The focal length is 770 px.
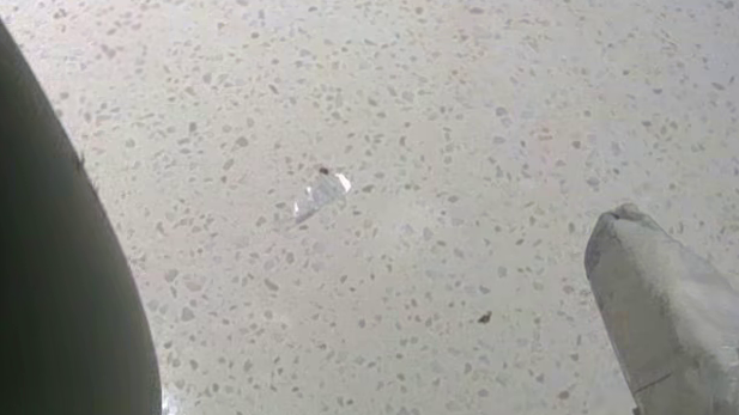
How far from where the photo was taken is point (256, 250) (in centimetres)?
24.9

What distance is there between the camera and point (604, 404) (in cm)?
24.1

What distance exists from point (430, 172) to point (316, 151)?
0.040 meters

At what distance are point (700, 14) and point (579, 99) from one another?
69mm

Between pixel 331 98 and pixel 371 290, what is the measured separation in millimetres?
76

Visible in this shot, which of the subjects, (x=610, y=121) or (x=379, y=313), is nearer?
(x=379, y=313)

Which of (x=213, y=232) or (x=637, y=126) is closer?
(x=213, y=232)

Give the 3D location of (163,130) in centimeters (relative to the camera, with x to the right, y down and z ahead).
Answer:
(-7.3, -2.7, 26.6)

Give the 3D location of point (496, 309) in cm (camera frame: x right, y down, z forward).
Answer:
(3.9, 3.3, 25.1)

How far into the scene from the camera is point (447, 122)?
285 mm

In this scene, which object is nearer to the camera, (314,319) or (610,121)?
(314,319)

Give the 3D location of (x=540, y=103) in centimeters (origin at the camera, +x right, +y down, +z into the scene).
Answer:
(6.0, -3.7, 29.6)

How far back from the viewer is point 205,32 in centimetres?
29.1

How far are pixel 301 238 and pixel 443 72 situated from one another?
8.8cm

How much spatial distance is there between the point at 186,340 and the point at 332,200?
0.227 feet

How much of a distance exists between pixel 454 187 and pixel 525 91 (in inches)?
2.01

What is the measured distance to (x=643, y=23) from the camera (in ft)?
1.058

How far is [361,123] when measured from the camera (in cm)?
28.0

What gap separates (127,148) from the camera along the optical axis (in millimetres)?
261

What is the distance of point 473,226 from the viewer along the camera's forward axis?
0.266 meters

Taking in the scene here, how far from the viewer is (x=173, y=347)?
0.747 ft
